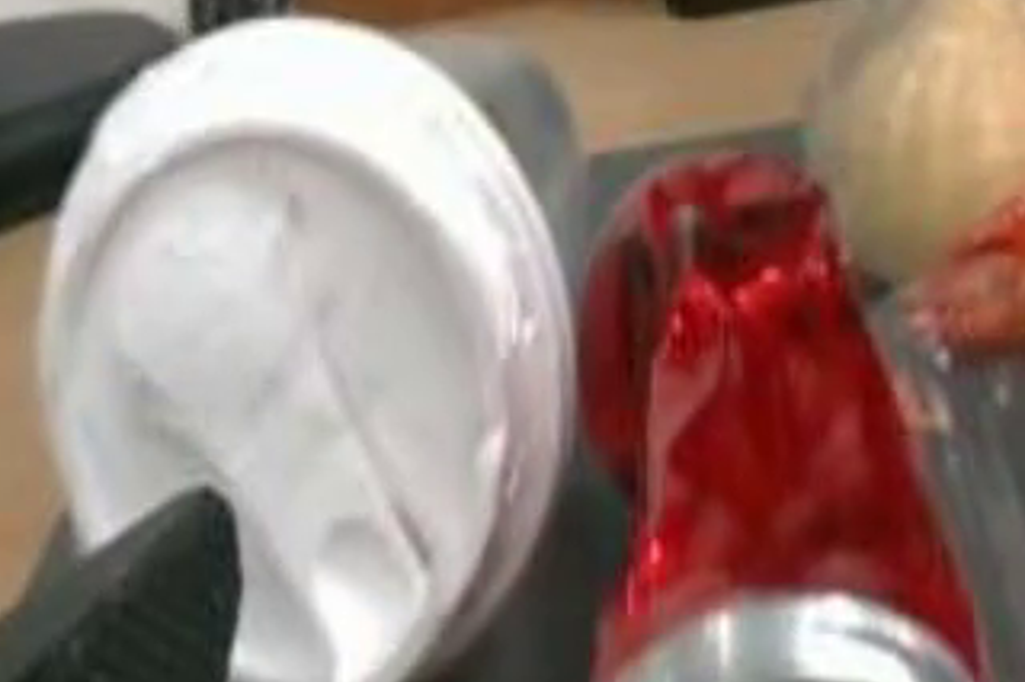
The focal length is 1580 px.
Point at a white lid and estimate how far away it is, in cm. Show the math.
Position in the image: (289, 273)
Endpoints: (50, 288), (513, 426)
Apparent size = sqrt((513 - 50)^2 + (426 - 288)^2) = 483 px
True size: about 7.5 cm
Distance from the camera = focal length * true size / apparent size = 1580 * 7.5 / 483 = 24.5 cm
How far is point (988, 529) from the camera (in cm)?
29.3
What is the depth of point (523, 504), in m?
0.263
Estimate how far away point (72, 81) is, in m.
0.552
